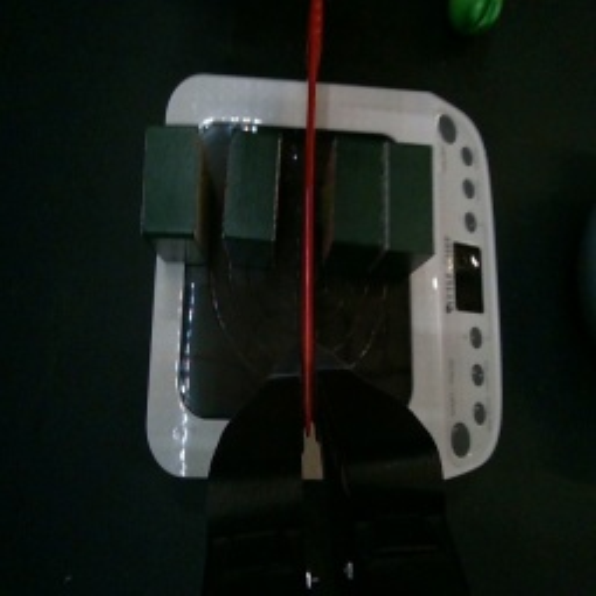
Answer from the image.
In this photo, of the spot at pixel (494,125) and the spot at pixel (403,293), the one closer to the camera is the spot at pixel (403,293).
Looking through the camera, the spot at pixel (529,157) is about 8.8 inches away.
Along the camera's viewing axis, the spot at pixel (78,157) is 7.8 inches out.
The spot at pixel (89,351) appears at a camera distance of 7.4 inches.
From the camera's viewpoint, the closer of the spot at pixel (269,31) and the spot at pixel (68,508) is the spot at pixel (68,508).
